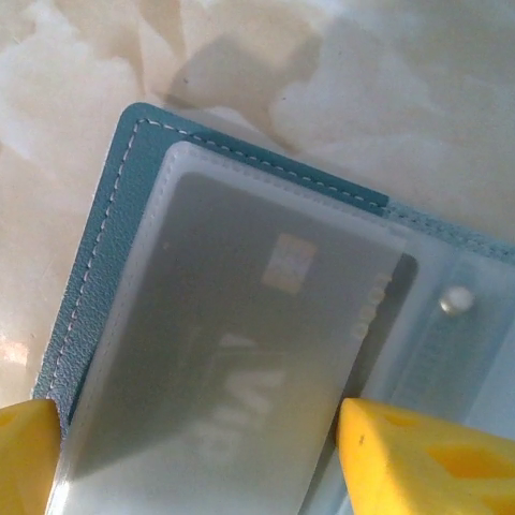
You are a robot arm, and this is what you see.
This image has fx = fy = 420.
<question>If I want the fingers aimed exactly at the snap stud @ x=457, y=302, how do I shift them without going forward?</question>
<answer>About 57 mm right and 24 mm up.</answer>
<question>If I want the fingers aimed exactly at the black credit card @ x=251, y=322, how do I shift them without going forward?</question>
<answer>About 11 mm right and 21 mm up.</answer>
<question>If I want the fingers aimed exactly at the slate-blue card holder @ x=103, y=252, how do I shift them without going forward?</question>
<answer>About 21 mm left and 34 mm up.</answer>
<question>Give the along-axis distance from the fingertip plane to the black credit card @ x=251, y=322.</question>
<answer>7 mm from the fingertips.</answer>
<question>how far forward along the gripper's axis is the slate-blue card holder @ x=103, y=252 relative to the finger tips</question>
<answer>Around 15 mm to go.</answer>
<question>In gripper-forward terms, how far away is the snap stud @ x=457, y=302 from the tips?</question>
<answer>11 mm from the fingertips.</answer>
